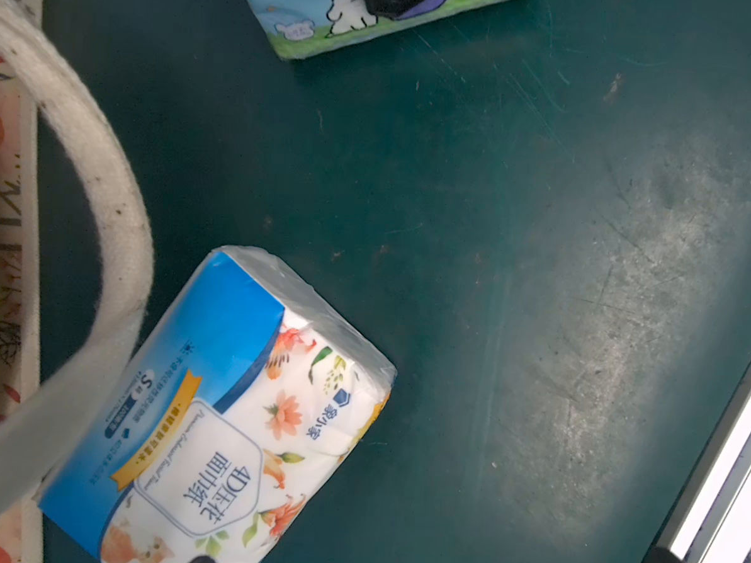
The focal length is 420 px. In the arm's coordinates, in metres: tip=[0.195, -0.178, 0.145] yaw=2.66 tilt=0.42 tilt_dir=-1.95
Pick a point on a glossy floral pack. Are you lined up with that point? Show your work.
Glossy floral pack: pixel (252, 393)
Where the gripper would land: (440, 392)
Gap right in the image ≈ -0.068 m
Gap up in the image ≈ 0.018 m
Image right, in the arm's axes = (cos(yaw), sin(yaw)) = (cos(2.66), sin(2.66)) = (-0.886, 0.463)
Image up, in the arm's axes = (-sin(yaw), cos(yaw)) = (-0.463, -0.886)
Move = gap right · image right + gap up · image up = -0.068 · (-0.886, 0.463) + 0.018 · (-0.463, -0.886) = (0.052, -0.047) m
Target = tip + move = (0.195, -0.178) + (0.052, -0.047) = (0.247, -0.225) m
Distance to move = √(0.052² + (-0.047)²) = 0.070 m
Lined up (within 0.02 m)? 0.070 ≥ 0.02, so no
